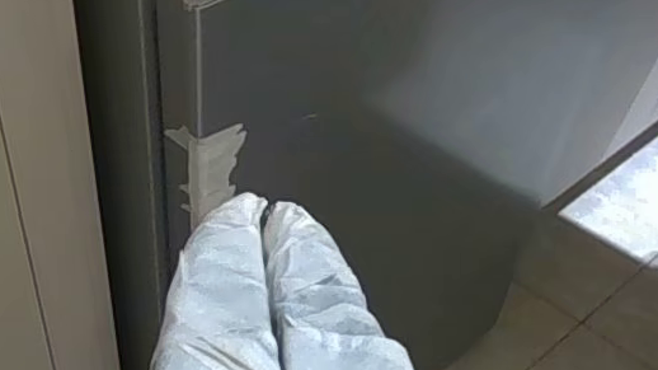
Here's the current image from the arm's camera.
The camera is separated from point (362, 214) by 80.2 cm.
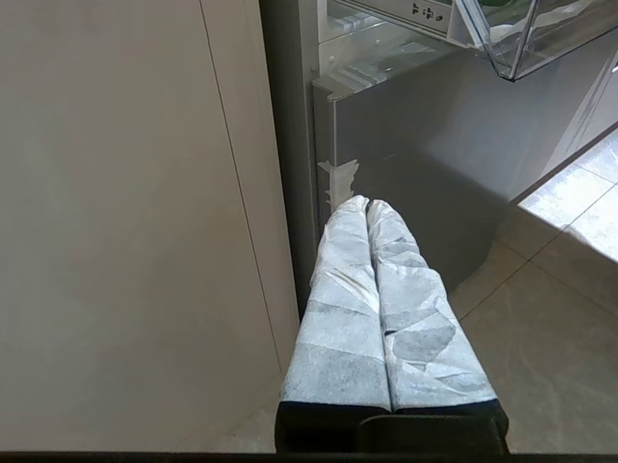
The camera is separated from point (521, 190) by 142.8 cm.
